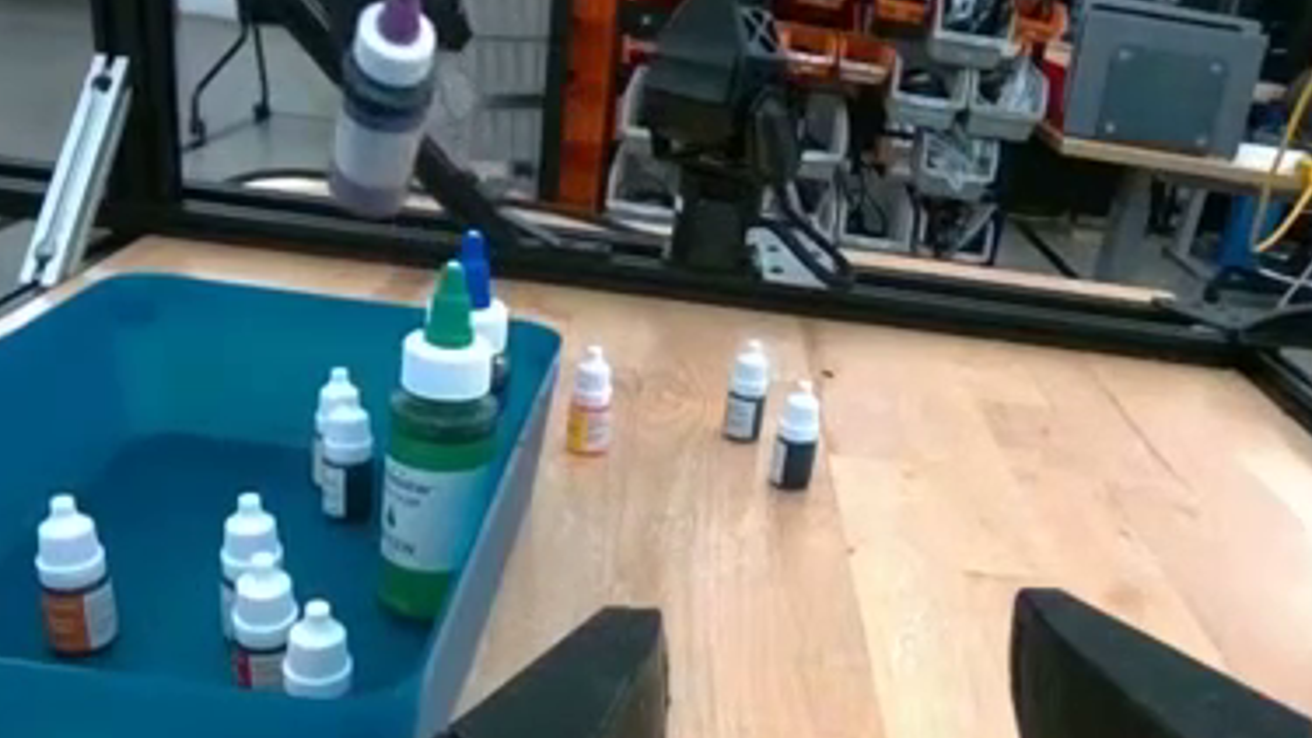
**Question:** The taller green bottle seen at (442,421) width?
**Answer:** 31 millimetres

